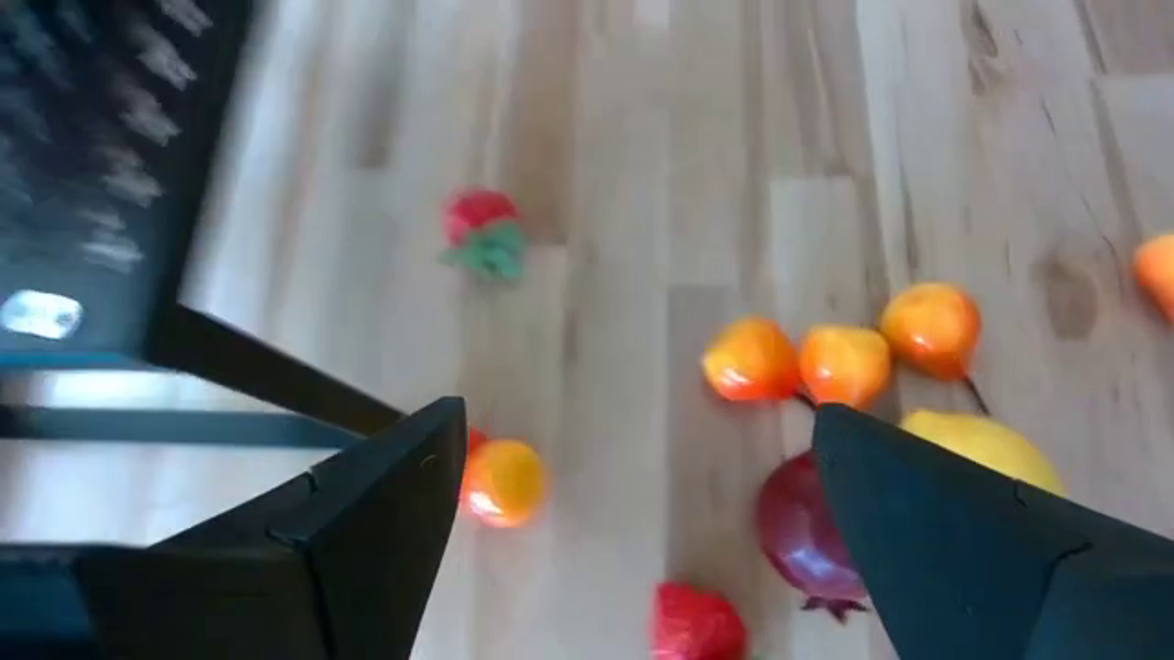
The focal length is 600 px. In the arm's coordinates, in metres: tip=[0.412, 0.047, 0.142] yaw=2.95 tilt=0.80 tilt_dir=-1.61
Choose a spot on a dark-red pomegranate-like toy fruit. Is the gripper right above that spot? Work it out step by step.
Dark-red pomegranate-like toy fruit: pixel (800, 541)
Going straight down, the gripper lands at: (671, 525)
Error right in the image ≈ 0.040 m
Error up in the image ≈ -0.011 m
Image right, in the arm's axes = (cos(yaw), sin(yaw)) = (cos(2.95), sin(2.95)) = (-0.982, 0.190)
Image up, in the arm's axes = (-sin(yaw), cos(yaw)) = (-0.190, -0.982)
Move = error right × image right + error up × image up = 0.040 × (-0.982, 0.190) + (-0.011) × (-0.190, -0.982) = (-0.037, 0.018) m
Goal = tip + move = (0.412, 0.047) + (-0.037, 0.018) = (0.375, 0.065) m
Length of the move = √((-0.037)² + 0.018²) = 0.041 m
Lined up (within 0.02 m)? 0.041 ≥ 0.02, so no
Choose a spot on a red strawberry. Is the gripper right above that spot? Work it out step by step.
Red strawberry: pixel (699, 629)
Going straight down, the gripper lands at: (671, 525)
Error right in the image ≈ 0.008 m
Error up in the image ≈ -0.035 m
Image right, in the arm's axes = (cos(yaw), sin(yaw)) = (cos(2.95), sin(2.95)) = (-0.982, 0.190)
Image up, in the arm's axes = (-sin(yaw), cos(yaw)) = (-0.190, -0.982)
Move = error right × image right + error up × image up = 0.008 × (-0.982, 0.190) + (-0.035) × (-0.190, -0.982) = (-0.001, 0.036) m
Goal = tip + move = (0.412, 0.047) + (-0.001, 0.036) = (0.411, 0.083) m
Length of the move = √((-0.001)² + 0.036²) = 0.036 m
Lined up (within 0.02 m)? 0.036 ≥ 0.02, so no
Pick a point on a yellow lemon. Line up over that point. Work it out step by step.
Yellow lemon: pixel (963, 433)
Going straight down, the gripper lands at: (671, 525)
Error right in the image ≈ 0.095 m
Error up in the image ≈ 0.021 m
Image right, in the arm's axes = (cos(yaw), sin(yaw)) = (cos(2.95), sin(2.95)) = (-0.982, 0.190)
Image up, in the arm's axes = (-sin(yaw), cos(yaw)) = (-0.190, -0.982)
Move = error right × image right + error up × image up = 0.095 × (-0.982, 0.190) + 0.021 × (-0.190, -0.982) = (-0.097, -0.003) m
Goal = tip + move = (0.412, 0.047) + (-0.097, -0.003) = (0.315, 0.044) m
Length of the move = √((-0.097)² + (-0.003)²) = 0.097 m
Lined up to begin with (within 0.02 m)? 0.097 ≥ 0.02, so no
